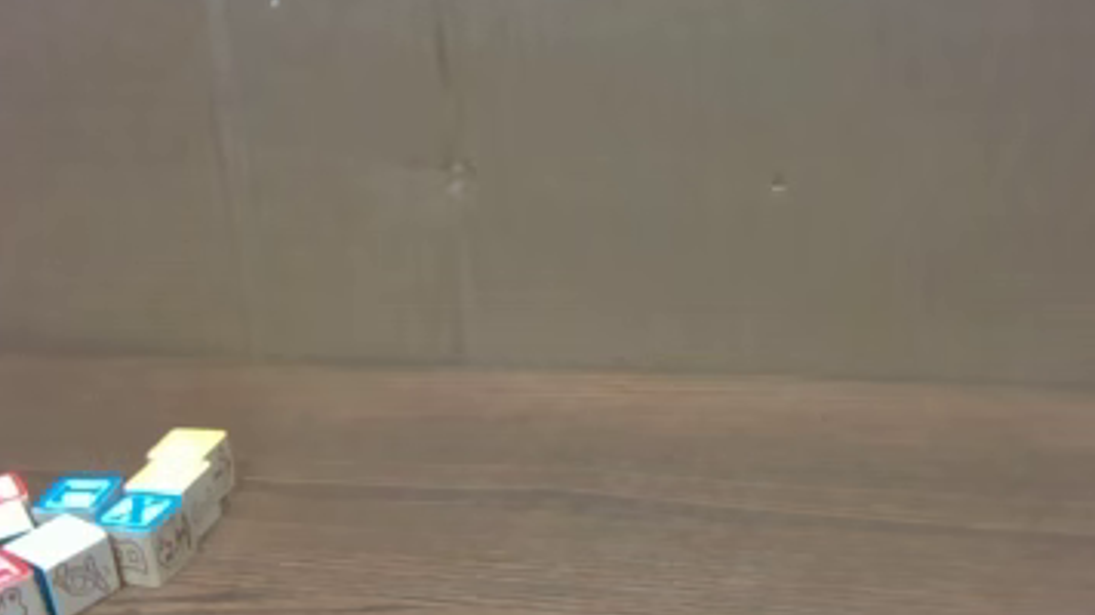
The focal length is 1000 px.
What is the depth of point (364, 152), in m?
0.610
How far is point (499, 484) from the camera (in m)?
0.518
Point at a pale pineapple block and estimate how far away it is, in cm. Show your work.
Location: (66, 548)
Endpoints: (45, 524), (94, 602)
Size in the image = sqrt((94 - 45)**2 + (602 - 524)**2) = 92 px
True size ~ 4.0 cm
Depth = focal length * true size / size in the image = 1000 * 4.0 / 92 = 43.5 cm
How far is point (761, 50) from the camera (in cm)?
54.9
